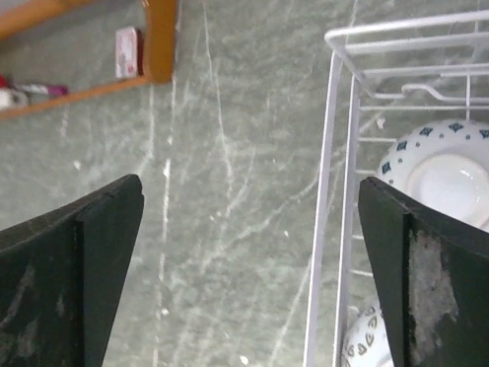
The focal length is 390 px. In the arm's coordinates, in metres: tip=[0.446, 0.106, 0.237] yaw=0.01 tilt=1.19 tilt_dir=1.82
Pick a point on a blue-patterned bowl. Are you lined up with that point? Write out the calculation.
Blue-patterned bowl: at (464, 169)
Spot straight below the gripper: (390, 211)
Gap right in the image ≈ 0.067 m
Gap up in the image ≈ 0.018 m
Image right, in the arm's axes = (cos(yaw), sin(yaw)) = (cos(0.01), sin(0.01)) = (1.000, 0.010)
Image up, in the arm's axes = (-sin(yaw), cos(yaw)) = (-0.010, 1.000)
Move = gap right × image right + gap up × image up = 0.067 × (1.000, 0.010) + 0.018 × (-0.010, 1.000) = (0.067, 0.019) m
Goal = tip + move = (0.446, 0.106) + (0.067, 0.019) = (0.513, 0.125) m
Distance to move = √(0.067² + 0.019²) = 0.070 m
Lined up (within 0.02 m)? 0.070 ≥ 0.02, so no
